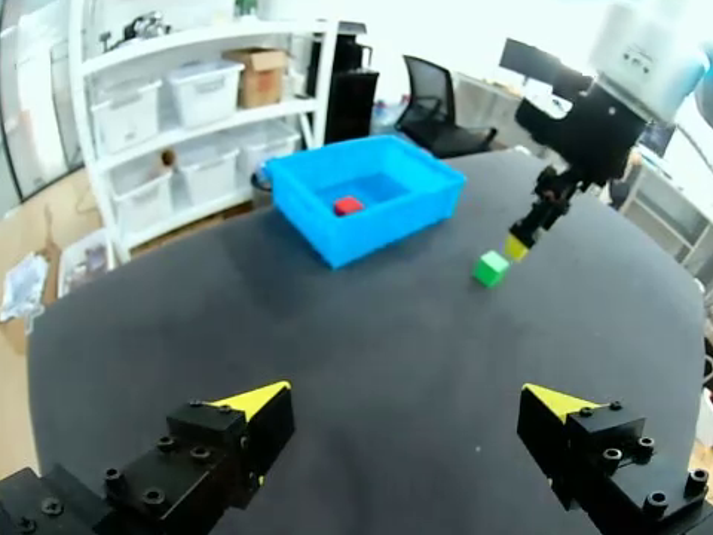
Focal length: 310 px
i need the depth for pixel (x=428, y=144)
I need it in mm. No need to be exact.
1519 millimetres
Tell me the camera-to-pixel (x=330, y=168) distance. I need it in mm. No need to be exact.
464 millimetres
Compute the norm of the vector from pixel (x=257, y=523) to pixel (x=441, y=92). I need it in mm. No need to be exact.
1679 millimetres
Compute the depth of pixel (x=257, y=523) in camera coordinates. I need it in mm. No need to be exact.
169 millimetres
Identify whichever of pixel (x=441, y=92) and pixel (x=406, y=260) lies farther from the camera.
pixel (x=441, y=92)
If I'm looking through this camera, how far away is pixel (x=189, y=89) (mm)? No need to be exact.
945 millimetres
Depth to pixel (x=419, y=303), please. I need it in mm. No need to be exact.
338 millimetres
